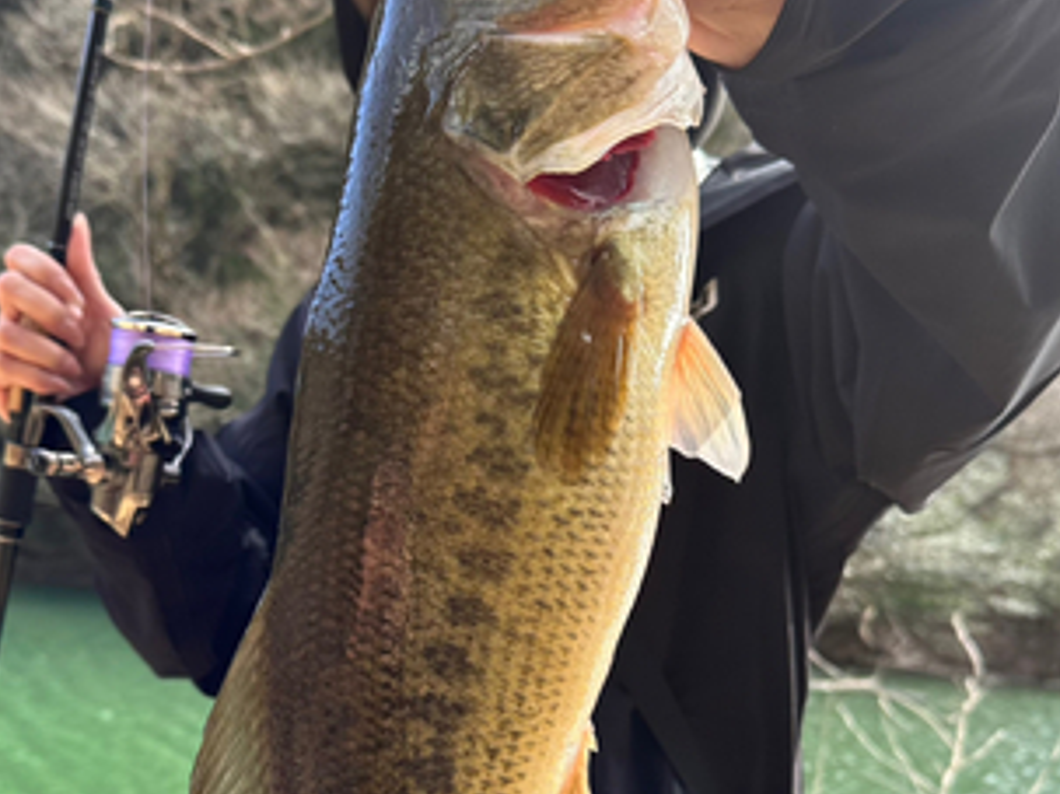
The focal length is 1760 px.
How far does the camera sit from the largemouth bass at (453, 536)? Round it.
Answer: Around 62 cm
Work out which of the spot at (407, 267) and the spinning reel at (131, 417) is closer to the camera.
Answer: The spot at (407, 267)
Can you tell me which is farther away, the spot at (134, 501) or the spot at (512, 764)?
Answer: The spot at (134, 501)
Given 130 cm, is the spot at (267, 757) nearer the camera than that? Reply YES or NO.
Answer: YES
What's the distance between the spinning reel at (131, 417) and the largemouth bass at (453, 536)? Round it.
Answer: Around 25 cm
